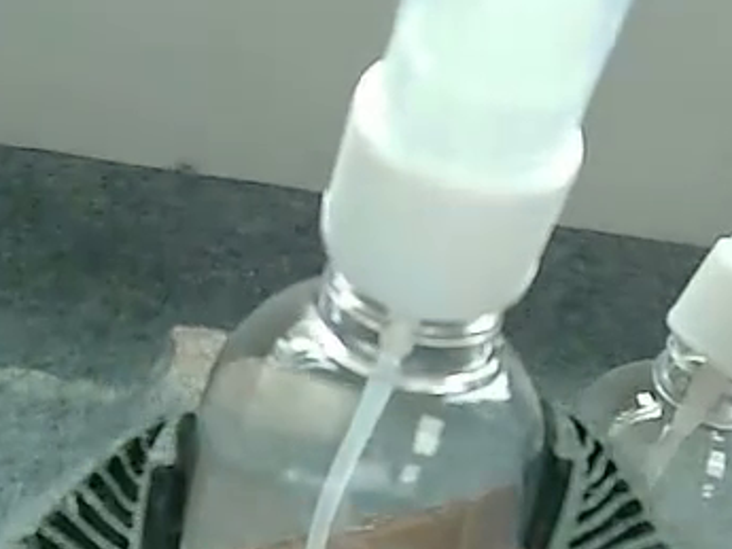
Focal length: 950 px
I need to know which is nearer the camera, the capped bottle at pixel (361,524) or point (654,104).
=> The capped bottle at pixel (361,524) is the nearer one.
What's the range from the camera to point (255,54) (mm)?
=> The depth is 359mm.
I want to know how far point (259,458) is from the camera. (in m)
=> Maybe 0.105m.
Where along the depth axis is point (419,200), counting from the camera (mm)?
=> Its depth is about 84mm.
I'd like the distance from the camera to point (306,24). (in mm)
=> The camera is 353mm from point (306,24).
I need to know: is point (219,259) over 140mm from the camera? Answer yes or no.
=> yes
